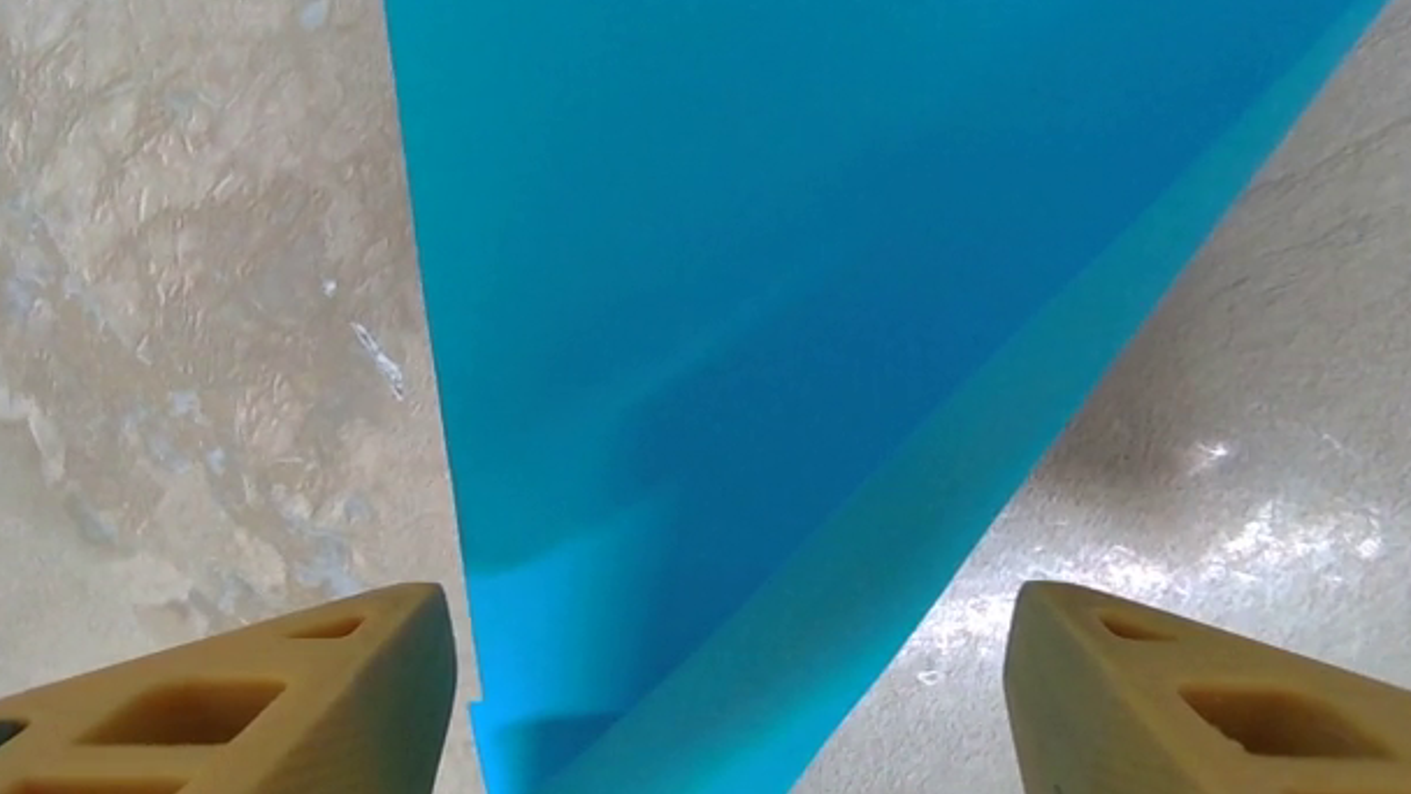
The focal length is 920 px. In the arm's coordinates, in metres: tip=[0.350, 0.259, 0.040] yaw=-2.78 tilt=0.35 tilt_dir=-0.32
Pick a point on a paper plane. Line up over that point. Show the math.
Paper plane: pixel (801, 279)
Spot straight below the gripper: (765, 558)
Error right in the picture ≈ 0.004 m
Error up in the picture ≈ 0.033 m
Picture right, in the arm's axes = (cos(yaw), sin(yaw)) = (cos(-2.78), sin(-2.78)) = (-0.935, -0.354)
Picture up, in the arm's axes = (-sin(yaw), cos(yaw)) = (0.354, -0.935)
Move = error right × picture right + error up × picture up = 0.004 × (-0.935, -0.354) + 0.033 × (0.354, -0.935) = (0.008, -0.032) m
New position = tip + move = (0.350, 0.259) + (0.008, -0.032) = (0.358, 0.227) m
Distance to move = √(0.008² + (-0.032)²) = 0.033 m
Lined up already (within 0.02 m)? 0.033 ≥ 0.02, so no
